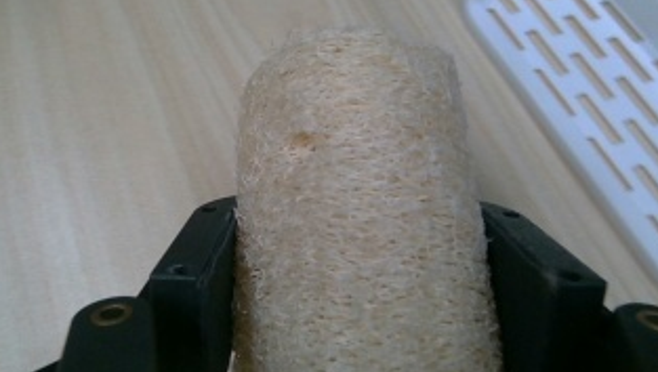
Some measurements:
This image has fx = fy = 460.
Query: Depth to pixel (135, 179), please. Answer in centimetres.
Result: 14.9 centimeters
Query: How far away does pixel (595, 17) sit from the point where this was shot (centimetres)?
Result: 18.5 centimeters
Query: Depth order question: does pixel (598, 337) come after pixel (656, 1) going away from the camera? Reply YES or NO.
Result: NO
